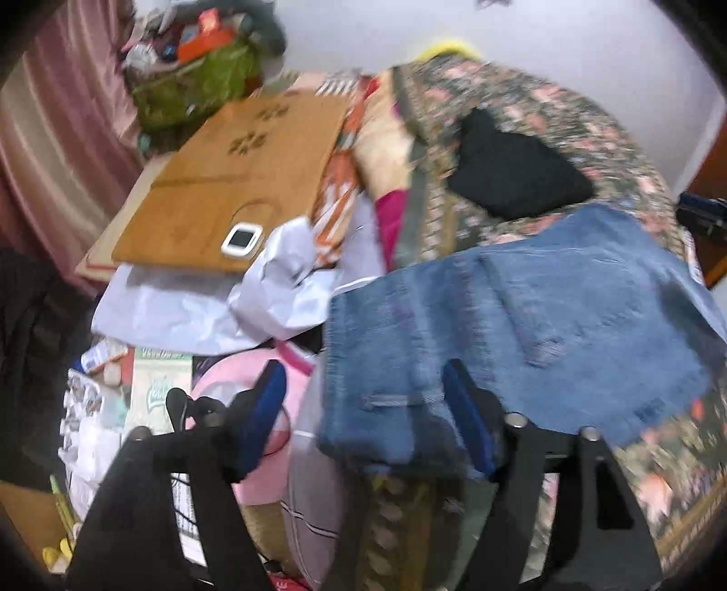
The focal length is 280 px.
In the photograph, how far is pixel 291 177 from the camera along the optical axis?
0.375m

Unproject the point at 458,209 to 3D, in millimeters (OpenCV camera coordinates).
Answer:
(114, -102, 317)

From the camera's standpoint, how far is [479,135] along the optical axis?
1.287ft

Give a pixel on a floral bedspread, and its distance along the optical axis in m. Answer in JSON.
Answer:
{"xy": [536, 105], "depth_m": 0.491}

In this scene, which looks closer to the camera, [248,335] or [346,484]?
[346,484]

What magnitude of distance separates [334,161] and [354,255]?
23.8cm

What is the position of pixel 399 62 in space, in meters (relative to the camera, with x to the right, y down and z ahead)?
(0.174, -1.173, 1.055)

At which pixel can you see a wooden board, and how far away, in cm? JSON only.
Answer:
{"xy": [236, 182], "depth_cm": 37.0}

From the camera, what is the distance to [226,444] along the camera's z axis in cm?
6.4

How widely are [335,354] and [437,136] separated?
39.9 centimetres

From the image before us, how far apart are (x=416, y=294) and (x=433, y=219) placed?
11.8cm

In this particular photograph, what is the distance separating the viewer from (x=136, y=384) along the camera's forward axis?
11.86 inches

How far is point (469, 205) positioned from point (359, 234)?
0.151 meters

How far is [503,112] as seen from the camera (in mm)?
478

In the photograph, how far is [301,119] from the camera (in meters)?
0.474

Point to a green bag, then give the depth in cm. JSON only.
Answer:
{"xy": [196, 87], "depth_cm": 79.5}

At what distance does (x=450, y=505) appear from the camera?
0.118m

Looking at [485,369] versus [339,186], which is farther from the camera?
[339,186]

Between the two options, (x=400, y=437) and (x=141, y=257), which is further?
(x=141, y=257)

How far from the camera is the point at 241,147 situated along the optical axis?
0.421 metres
